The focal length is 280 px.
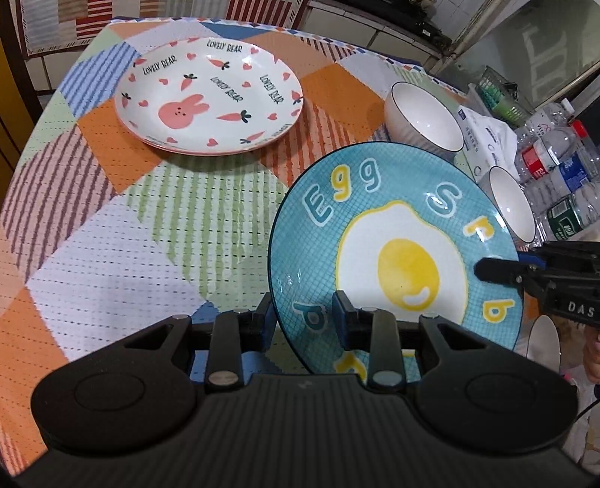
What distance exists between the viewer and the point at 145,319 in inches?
6.87

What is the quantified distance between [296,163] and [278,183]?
33 millimetres

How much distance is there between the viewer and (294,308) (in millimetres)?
142

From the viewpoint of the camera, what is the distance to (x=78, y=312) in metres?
0.155

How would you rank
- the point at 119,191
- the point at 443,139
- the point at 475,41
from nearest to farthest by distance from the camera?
the point at 119,191, the point at 443,139, the point at 475,41

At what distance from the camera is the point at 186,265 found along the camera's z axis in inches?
7.93

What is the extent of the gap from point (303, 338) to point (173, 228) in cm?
14.0

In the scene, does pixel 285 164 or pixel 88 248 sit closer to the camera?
pixel 88 248

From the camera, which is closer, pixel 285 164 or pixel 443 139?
pixel 285 164

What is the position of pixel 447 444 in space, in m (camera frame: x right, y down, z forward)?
(0.027, 0.040, 0.036)

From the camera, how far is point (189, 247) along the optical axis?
20.8cm

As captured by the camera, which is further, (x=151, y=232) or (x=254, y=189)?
(x=254, y=189)

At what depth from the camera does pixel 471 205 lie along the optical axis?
7.70 inches

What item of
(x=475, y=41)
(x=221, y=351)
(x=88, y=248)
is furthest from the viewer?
(x=475, y=41)

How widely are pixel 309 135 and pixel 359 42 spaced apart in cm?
111.8

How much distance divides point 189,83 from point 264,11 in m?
0.953

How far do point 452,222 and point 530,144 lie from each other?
1.292 ft

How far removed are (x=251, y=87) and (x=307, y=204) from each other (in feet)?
0.674

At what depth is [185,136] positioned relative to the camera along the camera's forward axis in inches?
9.33

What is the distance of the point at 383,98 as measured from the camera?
38.7 centimetres

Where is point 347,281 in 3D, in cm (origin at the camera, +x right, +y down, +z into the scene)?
(2.7, 3.1, 17.0)

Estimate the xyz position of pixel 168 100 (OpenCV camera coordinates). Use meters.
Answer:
(-0.143, -0.139, 0.248)

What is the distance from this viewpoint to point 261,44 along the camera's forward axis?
352mm
